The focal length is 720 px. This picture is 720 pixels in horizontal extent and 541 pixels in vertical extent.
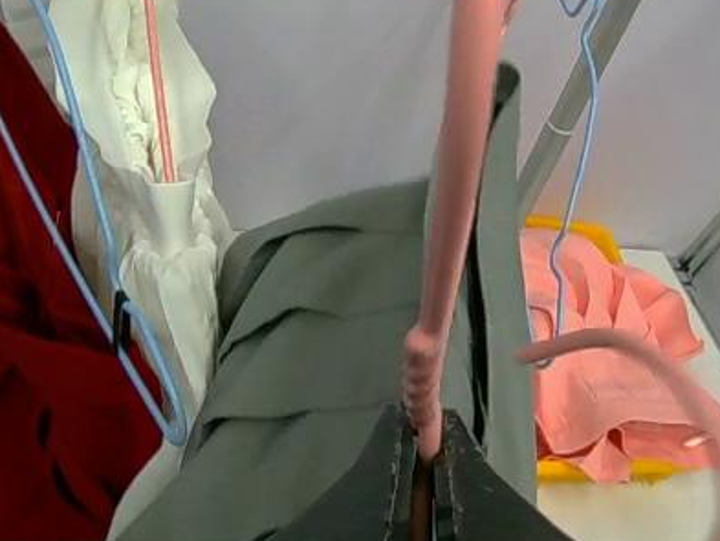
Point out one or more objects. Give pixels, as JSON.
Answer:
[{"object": "skirt", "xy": [319, 365]}]

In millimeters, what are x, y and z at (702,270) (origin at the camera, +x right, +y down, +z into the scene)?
(544, -2, 1087)

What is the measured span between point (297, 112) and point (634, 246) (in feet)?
1.909

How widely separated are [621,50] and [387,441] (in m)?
0.766

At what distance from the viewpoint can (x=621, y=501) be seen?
2.441 ft

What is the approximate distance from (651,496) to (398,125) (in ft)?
1.651

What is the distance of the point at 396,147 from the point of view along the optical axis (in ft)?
2.706

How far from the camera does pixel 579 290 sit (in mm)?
804

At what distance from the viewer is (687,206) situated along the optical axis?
39.93 inches

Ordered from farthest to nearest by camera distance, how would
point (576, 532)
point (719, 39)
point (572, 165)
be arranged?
point (572, 165)
point (719, 39)
point (576, 532)

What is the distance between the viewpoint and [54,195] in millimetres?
450

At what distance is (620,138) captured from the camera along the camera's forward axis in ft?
2.894

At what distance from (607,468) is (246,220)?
49.4cm

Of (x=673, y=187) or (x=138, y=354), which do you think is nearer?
(x=138, y=354)

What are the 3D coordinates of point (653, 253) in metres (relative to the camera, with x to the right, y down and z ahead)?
(0.454, -0.027, 1.071)

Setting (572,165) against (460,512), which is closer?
(460,512)

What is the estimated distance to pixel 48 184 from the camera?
1.482ft

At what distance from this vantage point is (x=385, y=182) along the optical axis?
0.865 metres
